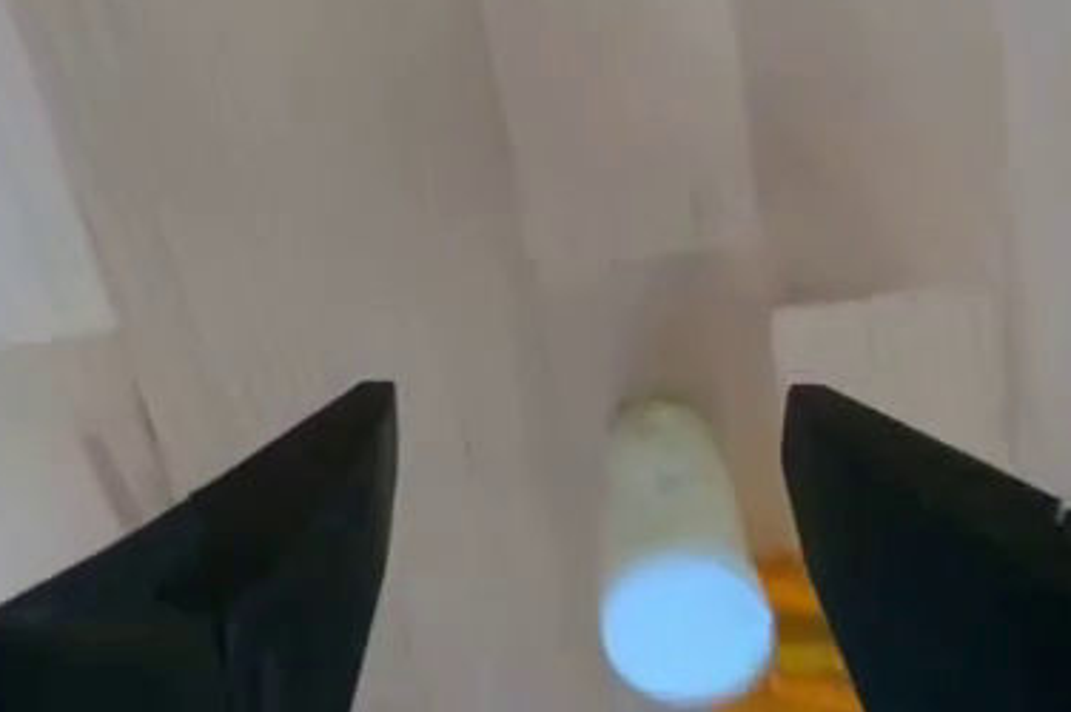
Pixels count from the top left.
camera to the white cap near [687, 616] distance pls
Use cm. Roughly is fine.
14 centimeters

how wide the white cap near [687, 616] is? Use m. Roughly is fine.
0.03 meters

